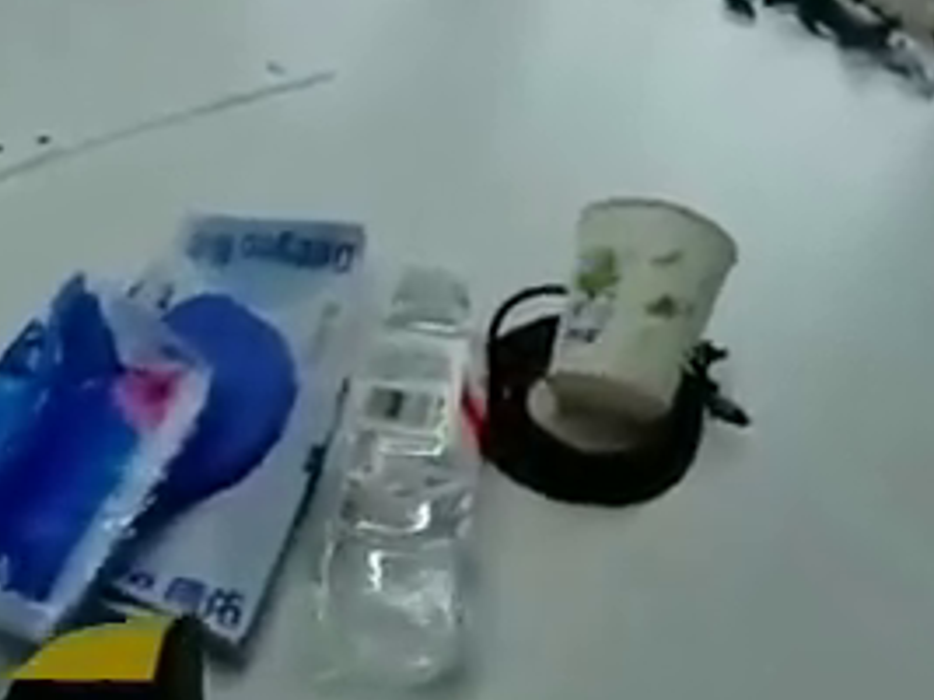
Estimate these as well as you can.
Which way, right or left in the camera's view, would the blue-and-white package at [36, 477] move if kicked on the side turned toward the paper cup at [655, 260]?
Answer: left
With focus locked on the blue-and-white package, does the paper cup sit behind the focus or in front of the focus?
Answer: behind the focus
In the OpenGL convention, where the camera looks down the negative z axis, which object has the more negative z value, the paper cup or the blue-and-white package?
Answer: the paper cup
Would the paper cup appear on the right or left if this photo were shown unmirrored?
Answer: right
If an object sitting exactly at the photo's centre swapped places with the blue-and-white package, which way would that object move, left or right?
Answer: left
